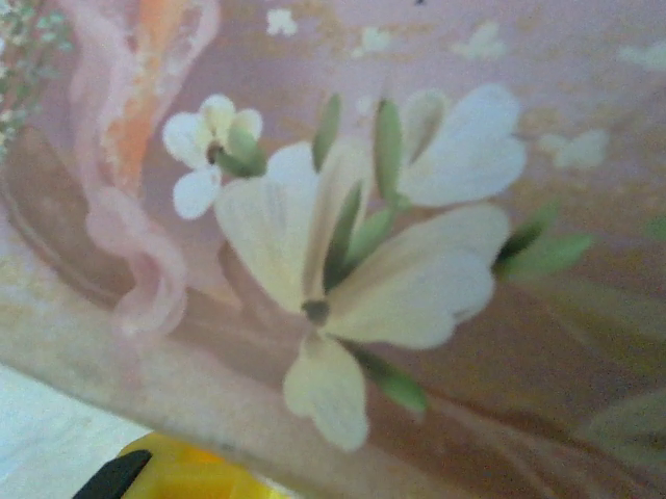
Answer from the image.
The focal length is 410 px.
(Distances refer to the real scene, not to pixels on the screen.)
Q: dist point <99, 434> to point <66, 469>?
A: 41 mm
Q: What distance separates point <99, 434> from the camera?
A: 223 mm
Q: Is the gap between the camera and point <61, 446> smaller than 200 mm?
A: nope
